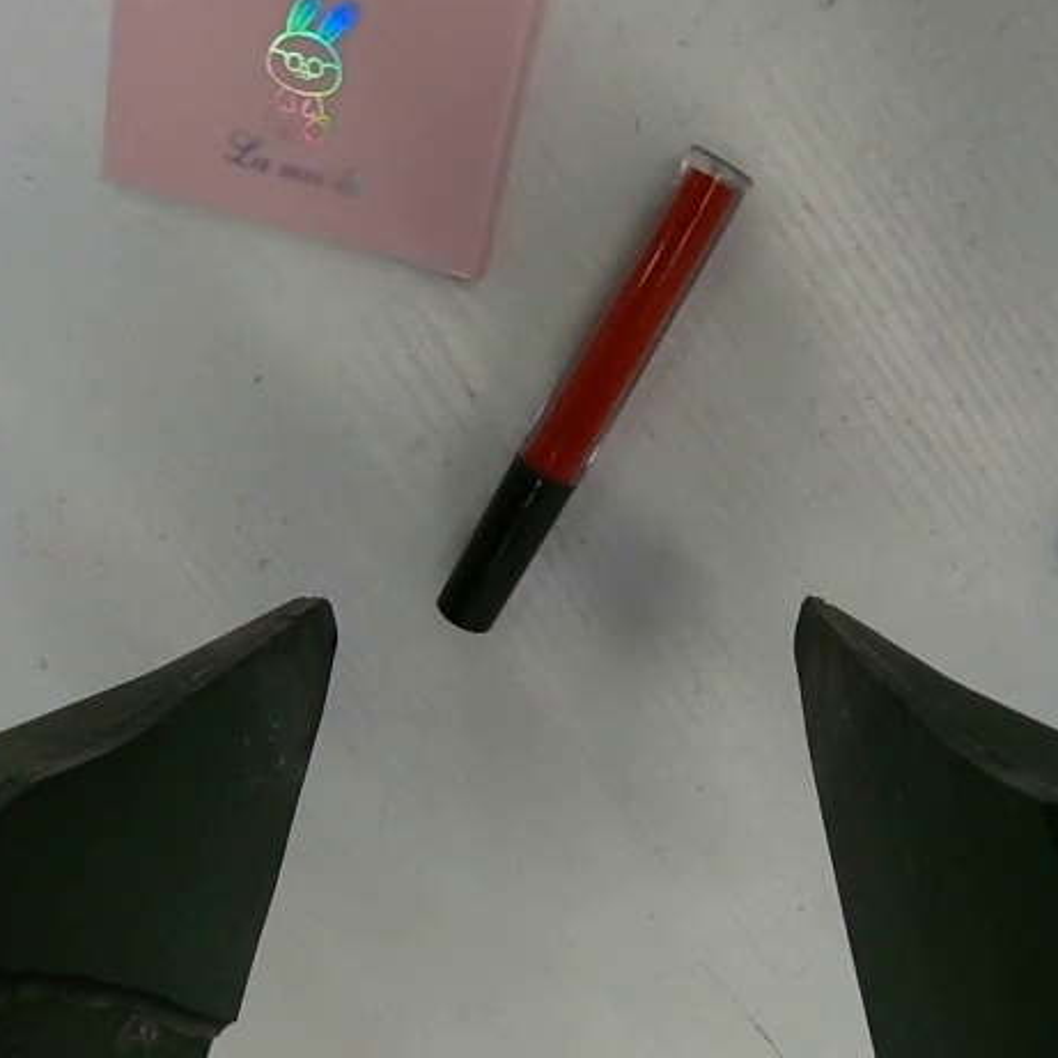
the red-and-black stick length estimate (inches) = 4.1
the red-and-black stick grip opening (inches) = 0.5
the pink square compact depth value (inches) = 6.3
the red-and-black stick depth from viewpoint (inches) = 6.7
d(the pink square compact near x=324, y=106, the red-and-black stick near x=600, y=395) (inches) = 2.8
